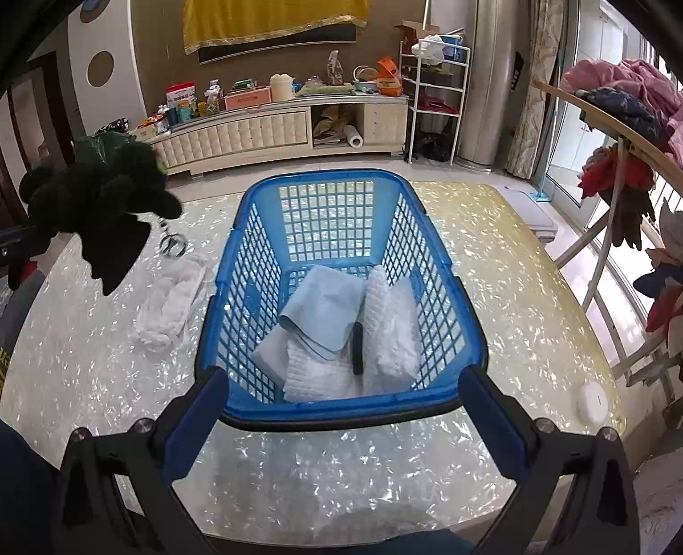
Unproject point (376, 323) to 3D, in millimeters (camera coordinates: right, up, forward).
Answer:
(29, -37, 218)

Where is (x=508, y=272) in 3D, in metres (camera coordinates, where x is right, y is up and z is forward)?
(0.256, 0.010, 0.365)

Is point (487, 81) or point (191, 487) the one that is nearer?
point (191, 487)

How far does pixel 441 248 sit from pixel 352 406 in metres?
0.141

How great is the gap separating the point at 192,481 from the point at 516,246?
570 millimetres

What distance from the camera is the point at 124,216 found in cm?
12.6

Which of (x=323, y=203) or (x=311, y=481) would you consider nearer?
(x=311, y=481)

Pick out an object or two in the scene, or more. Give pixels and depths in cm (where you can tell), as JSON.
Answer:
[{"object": "white textured towel", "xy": [391, 332], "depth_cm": 20.7}, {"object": "light blue cloth", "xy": [325, 314], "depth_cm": 24.6}, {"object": "shiny pearl-patterned table", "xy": [520, 305], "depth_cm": 32.2}, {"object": "small white round disc", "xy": [591, 401]}, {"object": "black band", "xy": [357, 348]}, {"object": "clothes rack", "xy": [632, 132]}]

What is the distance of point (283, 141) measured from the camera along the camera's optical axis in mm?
1460

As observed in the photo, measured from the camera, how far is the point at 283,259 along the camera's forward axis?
1.166ft

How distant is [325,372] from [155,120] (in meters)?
1.790

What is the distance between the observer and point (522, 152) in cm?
135.8

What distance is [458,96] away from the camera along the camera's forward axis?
128.1cm

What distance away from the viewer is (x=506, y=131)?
4.673 ft

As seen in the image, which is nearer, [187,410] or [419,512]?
[187,410]

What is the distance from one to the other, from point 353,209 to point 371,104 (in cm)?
137.3

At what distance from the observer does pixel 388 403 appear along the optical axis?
12.7 cm

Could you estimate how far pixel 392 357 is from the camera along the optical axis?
0.639 ft
